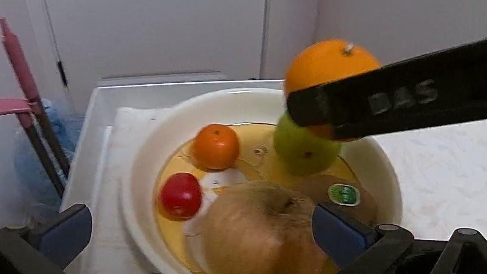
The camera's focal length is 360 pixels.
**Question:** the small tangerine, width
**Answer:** Width-wise, the small tangerine comes in at 3.8 cm.

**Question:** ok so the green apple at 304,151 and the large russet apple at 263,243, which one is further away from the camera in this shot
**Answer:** Comparing the large russet apple at 263,243 and the green apple at 304,151, the more distant object is the green apple.

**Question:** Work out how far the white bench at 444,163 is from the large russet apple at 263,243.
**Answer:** The estimated distance from the large russet apple at 263,243 to the white bench is 23.9 cm.

